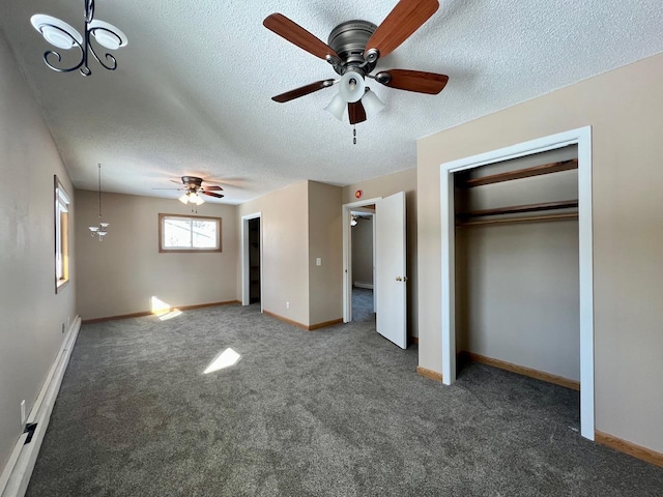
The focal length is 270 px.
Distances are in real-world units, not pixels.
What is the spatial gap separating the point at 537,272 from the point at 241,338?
377cm

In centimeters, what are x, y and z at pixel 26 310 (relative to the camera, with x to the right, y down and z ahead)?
(-205, 41, 181)

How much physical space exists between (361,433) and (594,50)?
9.19 ft

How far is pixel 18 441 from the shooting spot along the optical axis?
1559mm

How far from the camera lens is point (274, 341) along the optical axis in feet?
12.6

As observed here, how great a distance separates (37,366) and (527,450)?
3.54m

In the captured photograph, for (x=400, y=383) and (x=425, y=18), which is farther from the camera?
(x=400, y=383)

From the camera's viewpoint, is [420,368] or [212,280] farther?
[212,280]

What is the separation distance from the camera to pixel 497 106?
84.8 inches

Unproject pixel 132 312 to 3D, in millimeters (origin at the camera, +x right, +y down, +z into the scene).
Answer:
(-3901, 1246, 5277)

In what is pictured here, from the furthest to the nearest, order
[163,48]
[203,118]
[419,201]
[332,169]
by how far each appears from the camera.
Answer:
[332,169], [419,201], [203,118], [163,48]

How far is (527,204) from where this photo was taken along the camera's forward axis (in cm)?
274

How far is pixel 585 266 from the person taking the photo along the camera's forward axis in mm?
1854

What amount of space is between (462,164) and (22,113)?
327cm

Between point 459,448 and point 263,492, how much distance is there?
1.24 metres

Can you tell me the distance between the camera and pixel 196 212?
609cm

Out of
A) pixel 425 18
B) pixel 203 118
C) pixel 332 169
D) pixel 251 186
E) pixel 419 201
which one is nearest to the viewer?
pixel 425 18

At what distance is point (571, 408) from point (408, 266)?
2.16 meters

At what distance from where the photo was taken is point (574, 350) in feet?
8.23

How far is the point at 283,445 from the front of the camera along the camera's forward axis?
1791 millimetres

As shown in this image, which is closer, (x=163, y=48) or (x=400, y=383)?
(x=163, y=48)

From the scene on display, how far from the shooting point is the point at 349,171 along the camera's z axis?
386 centimetres

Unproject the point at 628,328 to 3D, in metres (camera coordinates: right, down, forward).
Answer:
(1.89, 0.51, 1.72)
